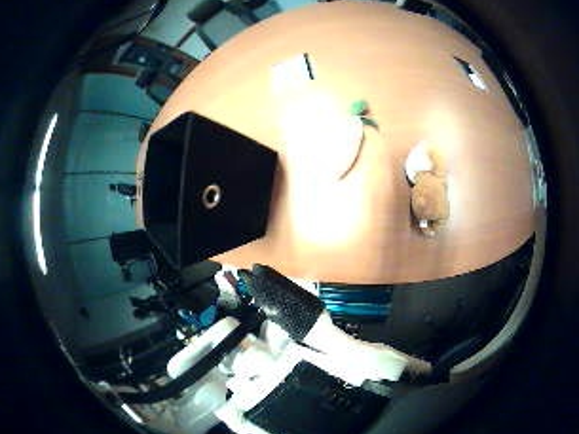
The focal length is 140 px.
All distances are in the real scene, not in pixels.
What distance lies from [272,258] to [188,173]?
1.180ft

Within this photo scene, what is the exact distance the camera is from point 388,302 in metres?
0.35

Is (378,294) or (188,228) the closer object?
(188,228)

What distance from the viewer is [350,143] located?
0.922ft

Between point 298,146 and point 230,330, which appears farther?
point 298,146

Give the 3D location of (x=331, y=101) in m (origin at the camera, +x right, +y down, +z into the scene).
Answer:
(0.123, -0.330, 0.327)

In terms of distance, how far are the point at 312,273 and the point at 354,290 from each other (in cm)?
15.0

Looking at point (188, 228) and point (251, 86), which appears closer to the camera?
point (188, 228)

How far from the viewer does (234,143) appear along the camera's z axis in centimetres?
25.0

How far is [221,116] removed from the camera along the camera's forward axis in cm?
50.3

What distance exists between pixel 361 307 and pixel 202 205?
52.7cm

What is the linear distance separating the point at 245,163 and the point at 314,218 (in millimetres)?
226

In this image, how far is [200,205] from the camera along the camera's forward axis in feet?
0.71

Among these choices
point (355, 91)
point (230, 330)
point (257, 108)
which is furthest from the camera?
point (257, 108)

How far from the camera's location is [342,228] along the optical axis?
1.185 ft

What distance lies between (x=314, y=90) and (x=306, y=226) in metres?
0.42

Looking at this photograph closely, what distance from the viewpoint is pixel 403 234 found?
0.977 feet

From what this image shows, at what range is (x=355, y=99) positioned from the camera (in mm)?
298

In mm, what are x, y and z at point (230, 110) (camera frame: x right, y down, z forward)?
(-244, -446, 477)

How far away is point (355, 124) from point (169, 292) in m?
1.59

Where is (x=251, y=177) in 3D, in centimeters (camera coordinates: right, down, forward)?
(-9.1, -9.6, 32.9)

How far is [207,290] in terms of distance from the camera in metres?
1.98

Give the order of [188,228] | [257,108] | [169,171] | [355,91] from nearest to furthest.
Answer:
1. [188,228]
2. [355,91]
3. [169,171]
4. [257,108]
